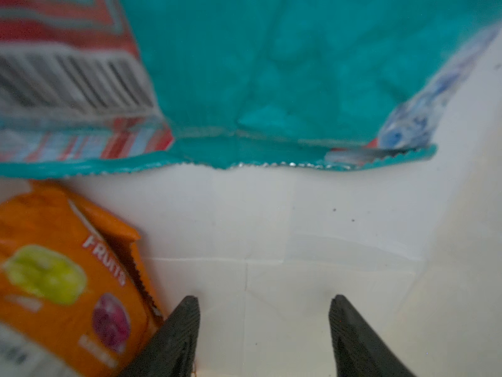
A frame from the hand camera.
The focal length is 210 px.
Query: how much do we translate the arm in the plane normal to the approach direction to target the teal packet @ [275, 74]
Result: right by 0.3 cm, up by 8.8 cm
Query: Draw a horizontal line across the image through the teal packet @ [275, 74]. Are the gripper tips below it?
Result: yes
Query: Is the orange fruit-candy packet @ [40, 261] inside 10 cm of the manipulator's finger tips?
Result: yes
